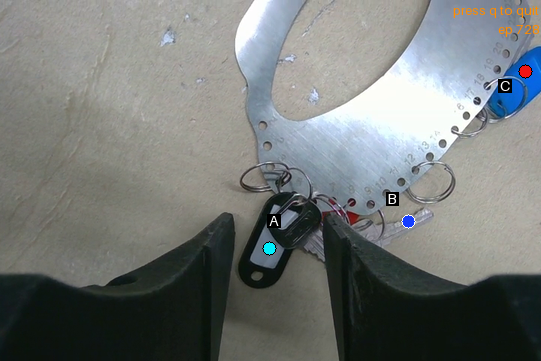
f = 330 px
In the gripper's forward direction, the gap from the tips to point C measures 0.073m.
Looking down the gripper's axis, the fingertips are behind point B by 0.010m.
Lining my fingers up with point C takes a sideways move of 0.131m to the right.
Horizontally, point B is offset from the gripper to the right.
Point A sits 0.015m from the gripper's fingertips.
